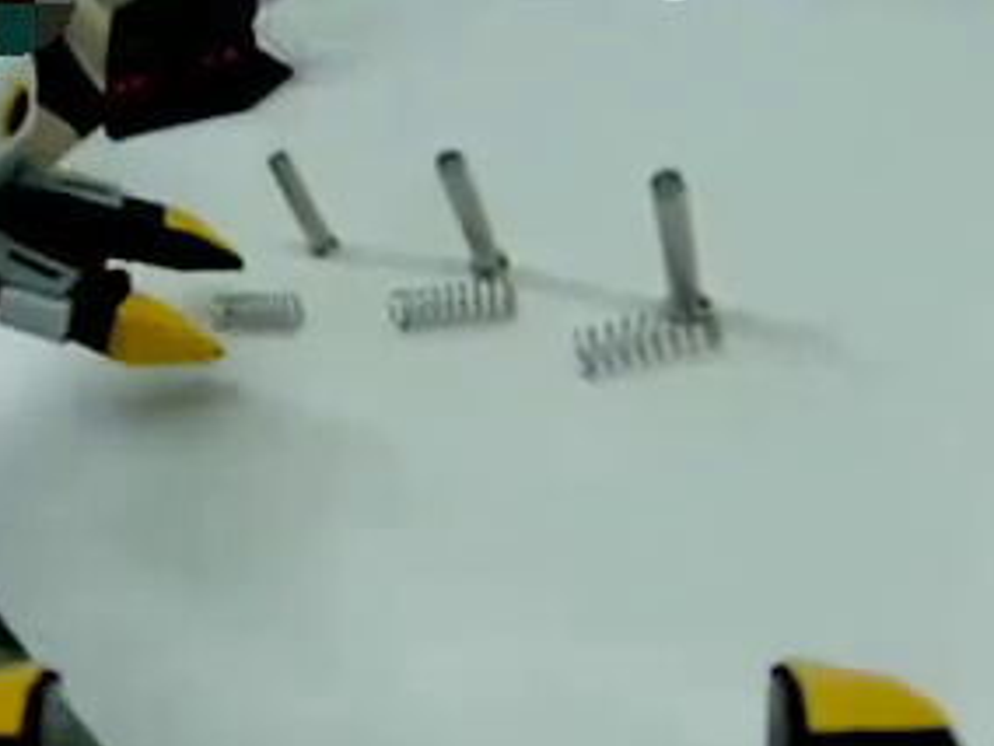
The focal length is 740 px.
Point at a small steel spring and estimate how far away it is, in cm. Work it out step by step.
Position in the image: (456, 302)
Opposite edges: (389, 310), (515, 296)
Size in pixels = √((515 - 389)² + (310 - 296)²) = 127 px
Actual size ≈ 5.2 cm
Distance = focal length · actual size / size in pixels = 740 · 5.2 / 127 = 30.3 cm
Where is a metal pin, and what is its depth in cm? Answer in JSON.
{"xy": [323, 243], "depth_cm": 37.4}
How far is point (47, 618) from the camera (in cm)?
25.3
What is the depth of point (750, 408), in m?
0.22
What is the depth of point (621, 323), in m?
0.26
